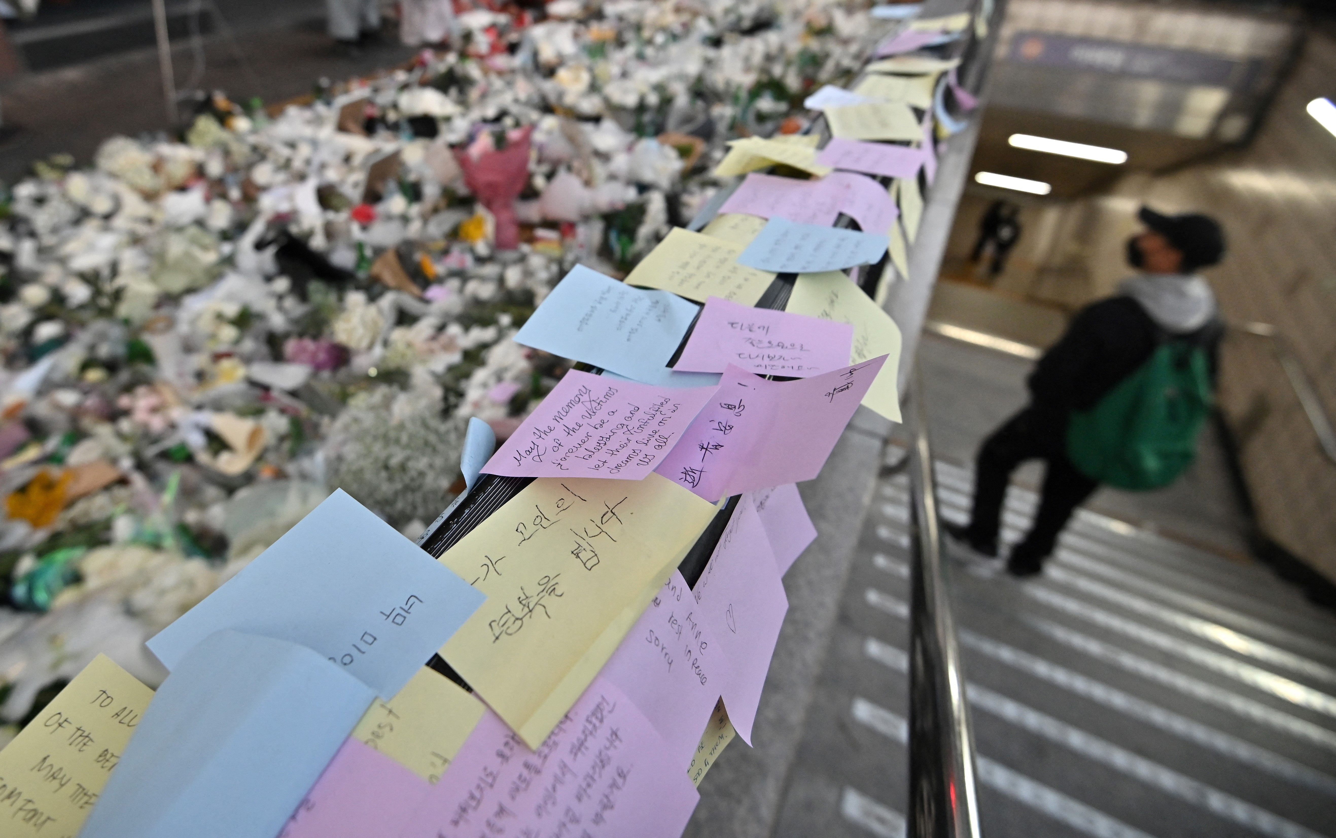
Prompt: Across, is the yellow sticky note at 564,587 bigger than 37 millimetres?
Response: yep

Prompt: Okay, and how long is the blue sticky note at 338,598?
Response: 116 millimetres

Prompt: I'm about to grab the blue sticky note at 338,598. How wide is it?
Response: 63 millimetres

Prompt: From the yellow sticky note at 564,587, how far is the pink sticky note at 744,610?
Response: 84 millimetres

